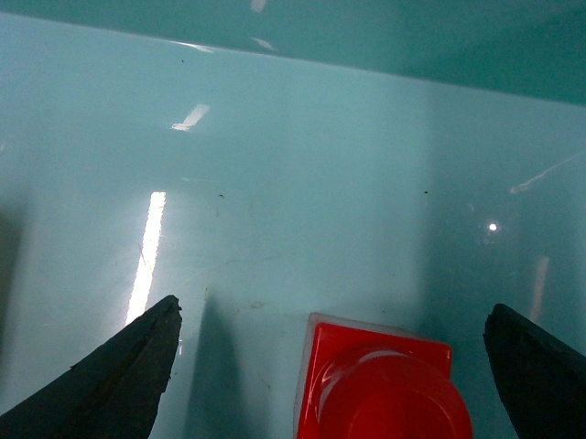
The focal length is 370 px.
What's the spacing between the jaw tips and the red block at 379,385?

33 mm.

